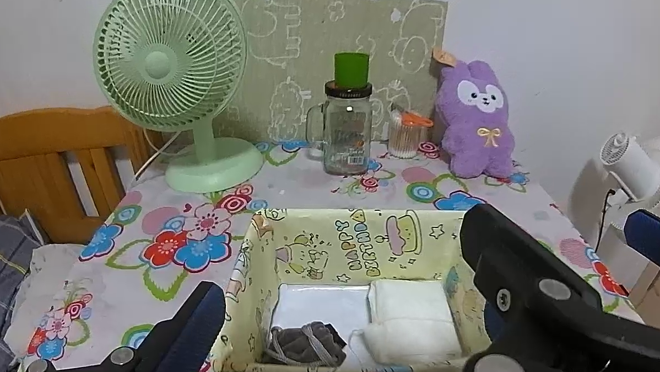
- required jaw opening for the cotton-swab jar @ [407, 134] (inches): 3
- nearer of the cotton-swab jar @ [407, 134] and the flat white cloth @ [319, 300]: flat white cloth
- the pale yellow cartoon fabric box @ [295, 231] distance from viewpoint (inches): 11
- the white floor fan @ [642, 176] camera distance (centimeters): 54
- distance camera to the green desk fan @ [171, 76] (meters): 0.34
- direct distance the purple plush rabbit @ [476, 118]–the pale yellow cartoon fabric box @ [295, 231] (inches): 15
